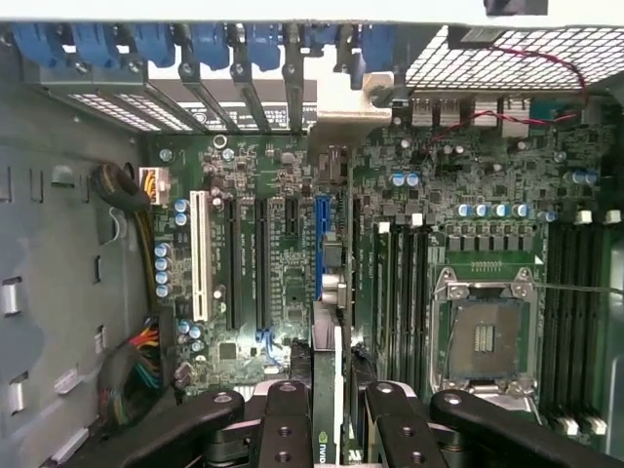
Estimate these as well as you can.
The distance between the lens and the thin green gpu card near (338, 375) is 131 millimeters.
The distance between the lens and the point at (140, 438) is 81 millimeters.
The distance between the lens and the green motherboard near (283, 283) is 266 millimeters.
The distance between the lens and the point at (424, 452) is 75 millimeters.
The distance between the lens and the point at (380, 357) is 270 millimeters.
